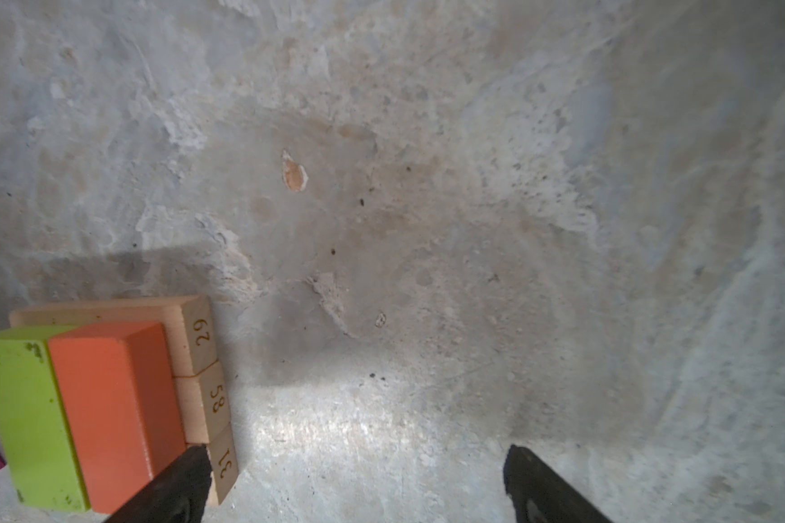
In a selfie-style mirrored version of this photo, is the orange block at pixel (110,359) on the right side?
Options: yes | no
yes
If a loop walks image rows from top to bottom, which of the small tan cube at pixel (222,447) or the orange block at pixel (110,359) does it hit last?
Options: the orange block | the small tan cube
the small tan cube
